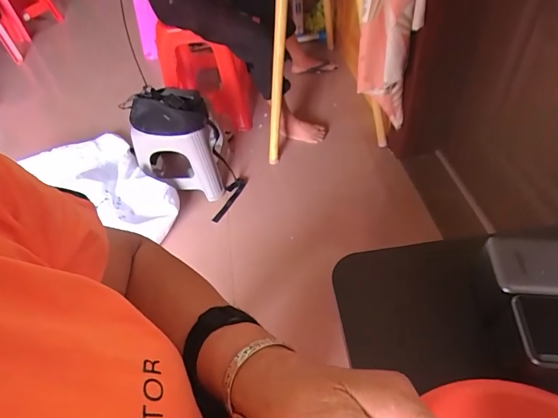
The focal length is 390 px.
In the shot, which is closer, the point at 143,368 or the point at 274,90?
the point at 143,368

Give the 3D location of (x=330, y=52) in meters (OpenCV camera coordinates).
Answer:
(0.255, -0.777, 1.938)

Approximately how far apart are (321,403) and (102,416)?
10.5 cm

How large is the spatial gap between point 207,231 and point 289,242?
1.272ft

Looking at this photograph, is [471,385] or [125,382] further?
[471,385]

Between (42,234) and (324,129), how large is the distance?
154.6 cm

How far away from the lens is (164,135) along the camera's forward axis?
1.27m

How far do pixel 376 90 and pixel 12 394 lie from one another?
1.39 metres

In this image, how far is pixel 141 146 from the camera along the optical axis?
52.41 inches

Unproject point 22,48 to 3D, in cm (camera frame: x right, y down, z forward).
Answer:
(-147.4, -92.2, 224.4)

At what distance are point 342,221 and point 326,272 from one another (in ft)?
0.76

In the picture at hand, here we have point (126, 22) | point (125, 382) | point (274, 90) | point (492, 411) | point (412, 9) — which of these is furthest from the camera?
point (126, 22)

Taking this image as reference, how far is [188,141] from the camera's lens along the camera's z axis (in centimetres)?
129.3

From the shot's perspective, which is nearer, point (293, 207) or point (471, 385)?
point (471, 385)

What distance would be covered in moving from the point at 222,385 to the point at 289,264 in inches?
57.84

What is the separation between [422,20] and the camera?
1.09 m

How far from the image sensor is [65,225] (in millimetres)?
250

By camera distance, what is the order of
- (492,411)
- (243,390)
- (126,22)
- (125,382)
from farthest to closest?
(126,22), (492,411), (243,390), (125,382)

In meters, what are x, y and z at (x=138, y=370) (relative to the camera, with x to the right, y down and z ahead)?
(-0.076, 0.087, 0.210)

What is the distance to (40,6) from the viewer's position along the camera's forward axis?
2332 millimetres

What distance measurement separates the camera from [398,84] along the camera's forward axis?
4.134ft

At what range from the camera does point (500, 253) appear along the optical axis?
0.31 m

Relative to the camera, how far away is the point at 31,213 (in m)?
0.22
